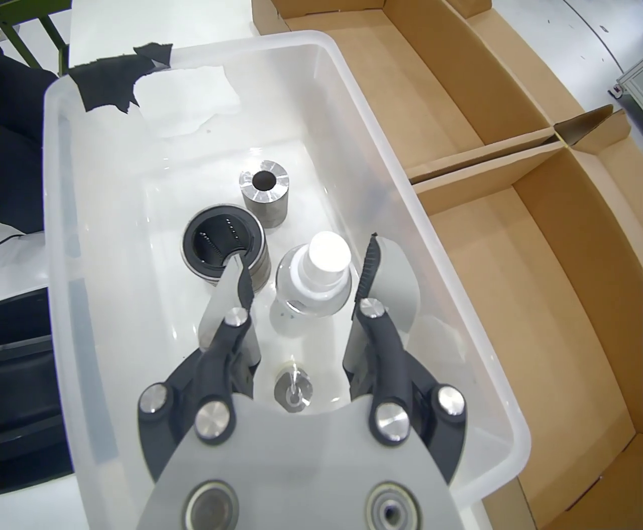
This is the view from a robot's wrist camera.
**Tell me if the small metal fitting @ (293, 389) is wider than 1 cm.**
Yes

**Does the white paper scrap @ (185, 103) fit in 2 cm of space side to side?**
No

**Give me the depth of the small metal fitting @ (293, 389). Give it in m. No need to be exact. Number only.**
0.19

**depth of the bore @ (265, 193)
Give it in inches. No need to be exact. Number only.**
7

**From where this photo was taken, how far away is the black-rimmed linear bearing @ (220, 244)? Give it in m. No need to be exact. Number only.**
0.19

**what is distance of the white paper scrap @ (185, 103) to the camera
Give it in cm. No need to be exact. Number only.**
18

